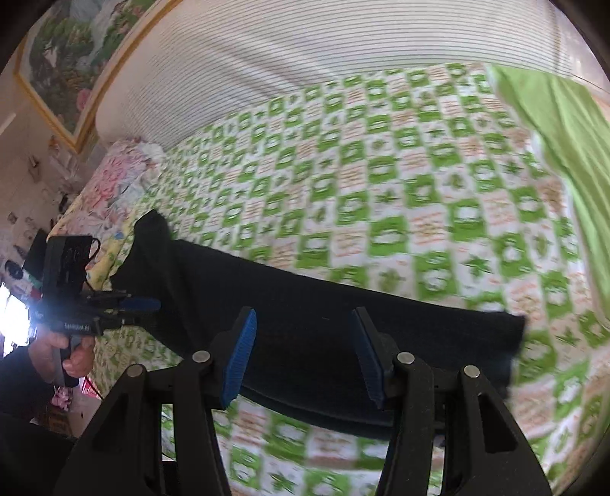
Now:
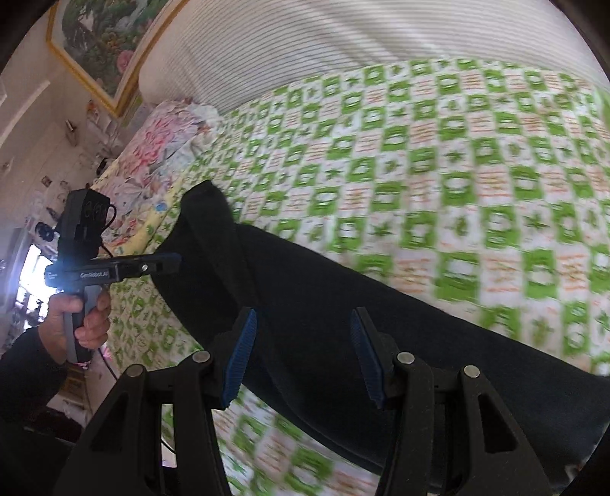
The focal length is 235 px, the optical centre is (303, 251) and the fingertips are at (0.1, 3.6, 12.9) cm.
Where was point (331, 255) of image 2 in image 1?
[234, 252]
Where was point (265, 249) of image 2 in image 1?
[195, 257]
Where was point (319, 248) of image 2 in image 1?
[227, 250]
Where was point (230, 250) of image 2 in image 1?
[169, 260]
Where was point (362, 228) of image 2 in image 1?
[255, 230]
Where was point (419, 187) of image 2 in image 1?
[296, 192]
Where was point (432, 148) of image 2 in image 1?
[311, 160]
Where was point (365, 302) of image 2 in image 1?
[262, 284]
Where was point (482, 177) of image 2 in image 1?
[343, 174]
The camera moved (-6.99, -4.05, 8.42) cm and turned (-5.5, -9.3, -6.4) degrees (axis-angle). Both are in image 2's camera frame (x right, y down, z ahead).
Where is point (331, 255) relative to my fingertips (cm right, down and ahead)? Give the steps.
Match in image 1: (234, 252)
Lens distortion: small
Corrected for the turn = (234, 252) rotated by (5.5, 9.3, 6.4) degrees = (275, 224)
Disparity in x = 275 - 331 = -56 px
Pixels from centre = 275 - 303 = -28 px
Depth = (focal length * move right - pixels from centre * move ahead) / disparity = (235 * (-6.99) - (-28) * 8.42) / (-56) = (-1642.65 - (-235.76)) / (-56) = -1406.89 / (-56) = 25.1 cm
Right of the camera = (x - centre x) * depth / focal length = (331 - 303) * 25.1 / 235 = 3.0 cm
Down from the camera = (y - centre y) * depth / focal length = (255 - 251) * 25.1 / 235 = 0.4 cm
From the fingertips = (right, down, depth) - fingertips = (3.0, 0.4, 25.1) - (0.1, 3.6, 12.9) = (2.9, -3.2, 12.2) cm
Between the fingers? no
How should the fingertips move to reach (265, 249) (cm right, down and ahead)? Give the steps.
Match in image 1: (195, 257)
Lens distortion: too large to triangulate
Depth by eye: about 26.9 cm
Right of the camera = (x - centre x) * depth / focal length = (265 - 303) * 26.9 / 235 = -4.3 cm
Down from the camera = (y - centre y) * depth / focal length = (249 - 251) * 26.9 / 235 = -0.2 cm
From the fingertips = (right, down, depth) - fingertips = (-4.3, -0.2, 26.9) - (0.1, 3.6, 12.9) = (-4.4, -3.8, 14.0) cm
Between the fingers? no
